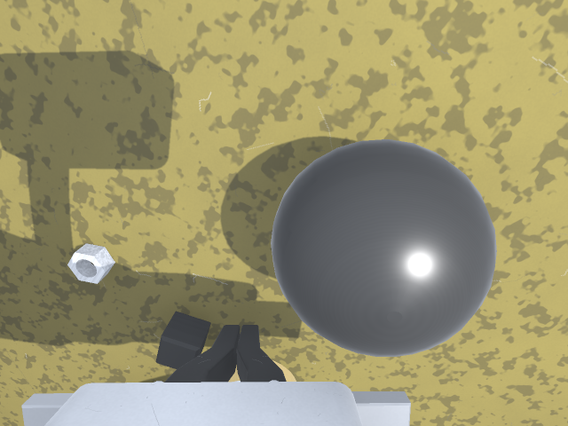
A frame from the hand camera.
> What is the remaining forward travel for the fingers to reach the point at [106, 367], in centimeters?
about 3.6 centimeters
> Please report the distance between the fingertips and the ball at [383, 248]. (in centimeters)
about 10.5 centimeters
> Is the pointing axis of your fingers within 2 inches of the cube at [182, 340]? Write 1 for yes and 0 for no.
1
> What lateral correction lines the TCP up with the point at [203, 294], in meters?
left: 0.020 meters
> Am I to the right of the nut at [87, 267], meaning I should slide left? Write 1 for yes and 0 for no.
1
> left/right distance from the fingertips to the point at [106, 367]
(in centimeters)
left: 8.6 centimeters
